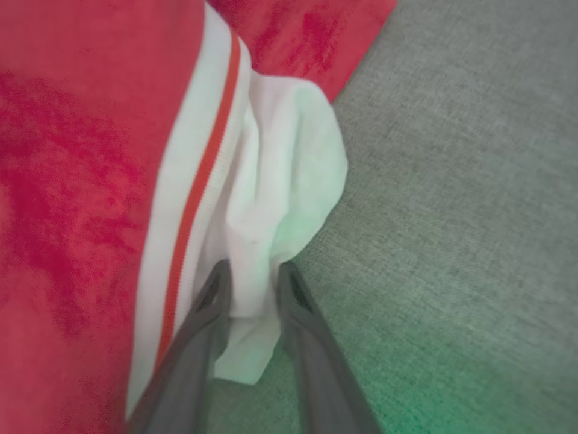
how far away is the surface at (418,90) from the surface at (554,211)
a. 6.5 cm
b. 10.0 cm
a
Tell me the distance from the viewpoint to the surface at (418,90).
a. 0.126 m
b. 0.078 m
a
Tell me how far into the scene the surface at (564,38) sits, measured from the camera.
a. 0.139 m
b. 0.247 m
a
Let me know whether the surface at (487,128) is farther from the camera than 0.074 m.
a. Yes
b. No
a
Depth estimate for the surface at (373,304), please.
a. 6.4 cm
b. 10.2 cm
b
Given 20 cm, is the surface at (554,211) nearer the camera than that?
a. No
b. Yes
b
